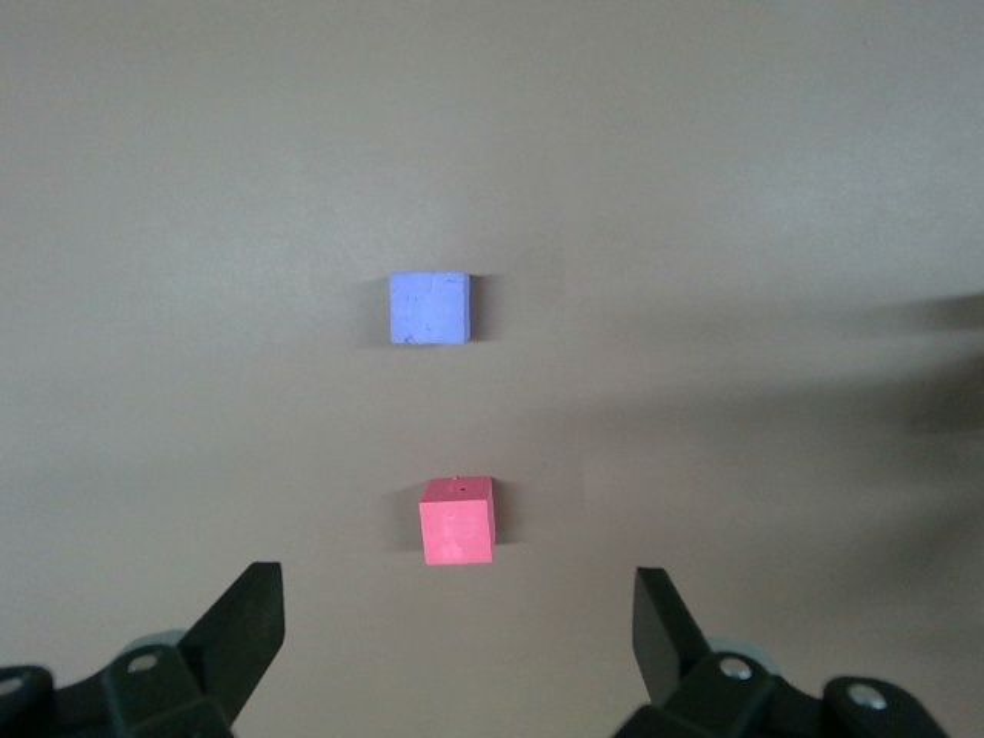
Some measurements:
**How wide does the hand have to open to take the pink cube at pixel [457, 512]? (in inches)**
2.4

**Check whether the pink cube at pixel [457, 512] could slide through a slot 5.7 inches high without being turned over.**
yes

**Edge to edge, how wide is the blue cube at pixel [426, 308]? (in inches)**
2.5

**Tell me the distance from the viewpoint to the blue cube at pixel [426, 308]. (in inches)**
19.3

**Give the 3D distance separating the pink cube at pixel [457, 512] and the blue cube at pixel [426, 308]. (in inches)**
7.0

